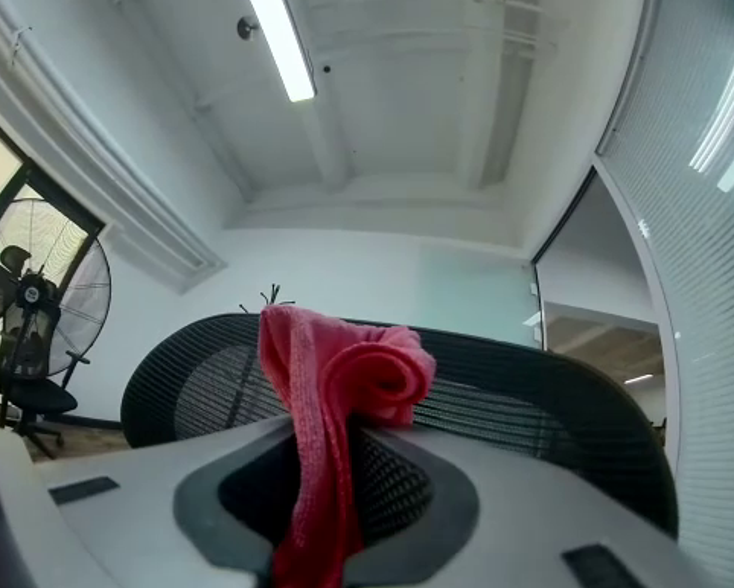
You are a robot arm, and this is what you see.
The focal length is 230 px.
<question>Is the surface at column 308, row 453 located more distant from the camera compared to the surface at column 338, row 98? Yes or no?</question>
<answer>no</answer>
<question>Tell me the distance between the camera and the surface at column 317, row 425. [cm] Roughly is fine. Digits only.</question>
<answer>8</answer>
<question>what depth is the surface at column 378, row 113 at
[cm] Roughly is fine. Digits only.</question>
<answer>190</answer>
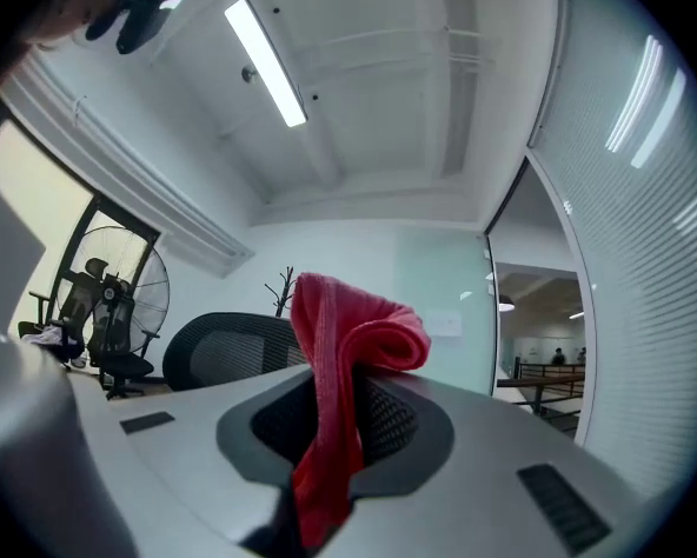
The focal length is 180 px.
<question>Is the surface at column 433, row 306 located more distant from the camera compared to the surface at column 378, row 271? Yes or no?</question>
<answer>no</answer>
<question>Tell me the distance between the camera and the surface at column 230, row 210. [cm] Roughly is fine. Digits only.</question>
<answer>218</answer>
<question>what depth is the surface at column 491, row 251 at
[cm] Roughly is fine. Digits only.</question>
<answer>143</answer>
